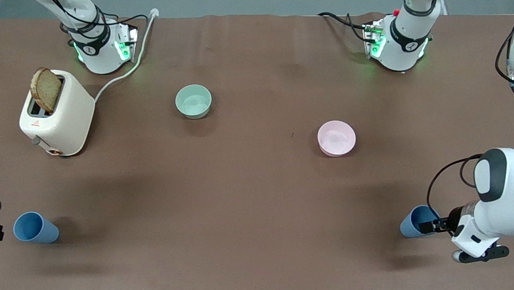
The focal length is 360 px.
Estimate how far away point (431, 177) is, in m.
1.136
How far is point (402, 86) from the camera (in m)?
1.255
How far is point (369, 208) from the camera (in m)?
1.105
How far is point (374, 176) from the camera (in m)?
1.136
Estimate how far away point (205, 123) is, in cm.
122.5
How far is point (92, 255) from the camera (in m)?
1.071
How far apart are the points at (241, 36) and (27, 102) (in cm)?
75.0
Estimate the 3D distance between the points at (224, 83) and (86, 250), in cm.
70.7
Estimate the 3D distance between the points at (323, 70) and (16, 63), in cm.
112.5
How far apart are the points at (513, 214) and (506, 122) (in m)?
0.697
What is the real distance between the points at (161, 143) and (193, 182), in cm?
18.0
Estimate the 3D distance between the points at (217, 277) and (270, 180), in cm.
33.8
